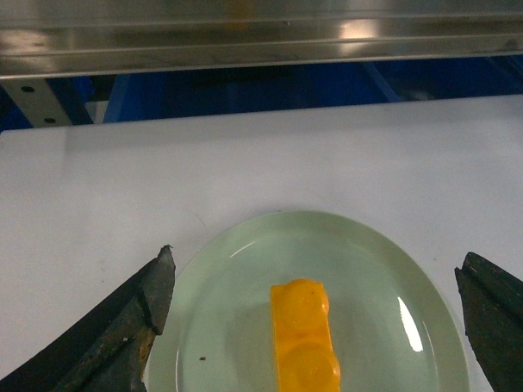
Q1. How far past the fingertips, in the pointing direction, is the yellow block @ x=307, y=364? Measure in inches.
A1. I'd say 0.9 inches.

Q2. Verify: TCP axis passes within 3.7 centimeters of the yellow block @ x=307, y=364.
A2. nope

